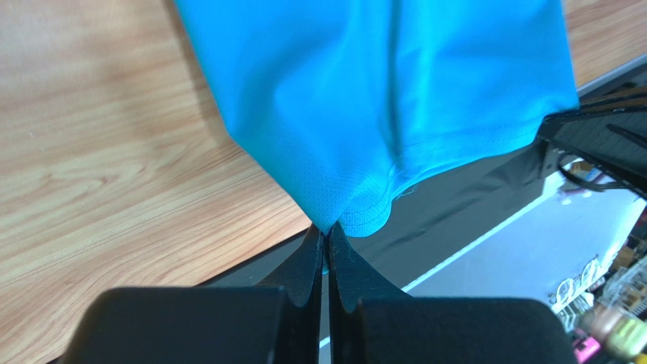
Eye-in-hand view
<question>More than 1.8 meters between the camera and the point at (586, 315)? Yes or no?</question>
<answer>Yes</answer>
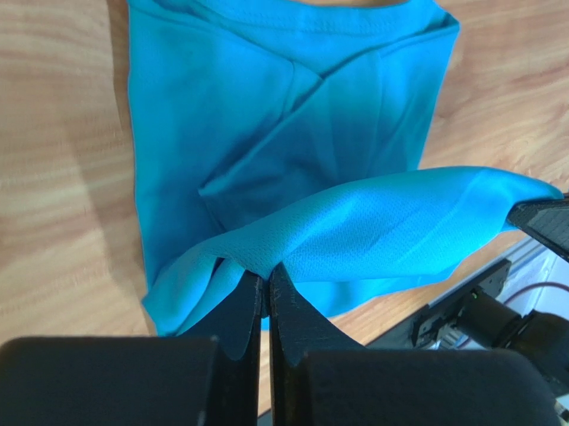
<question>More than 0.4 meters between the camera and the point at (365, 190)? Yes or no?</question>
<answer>No</answer>
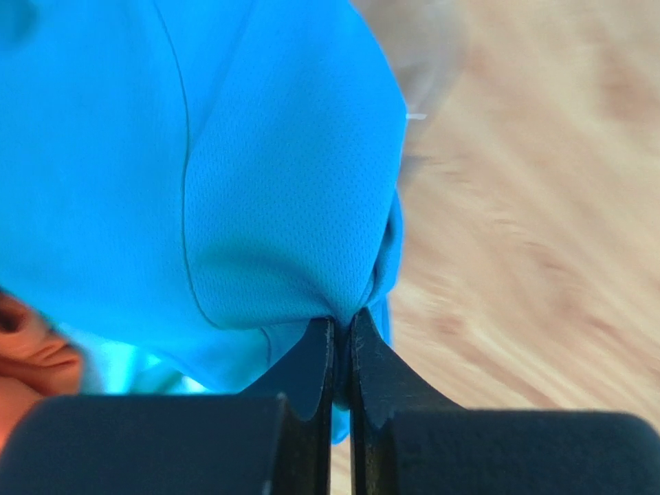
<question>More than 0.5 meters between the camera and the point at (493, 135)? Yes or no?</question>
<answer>No</answer>
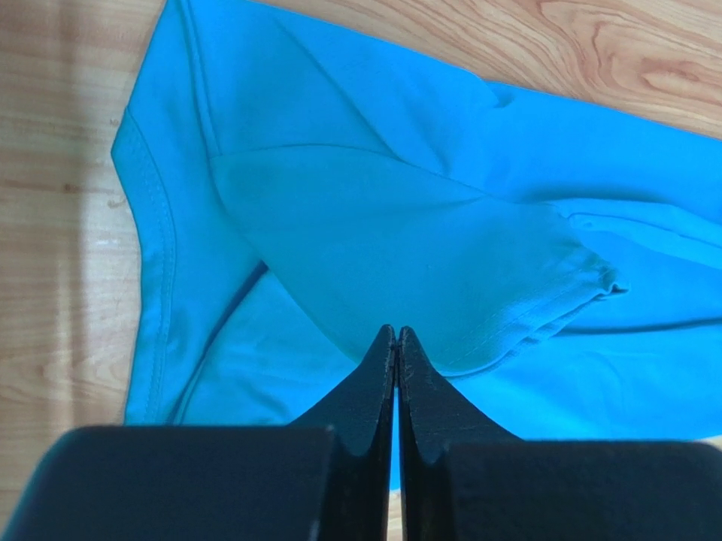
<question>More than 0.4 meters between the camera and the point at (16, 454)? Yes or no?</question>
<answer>No</answer>
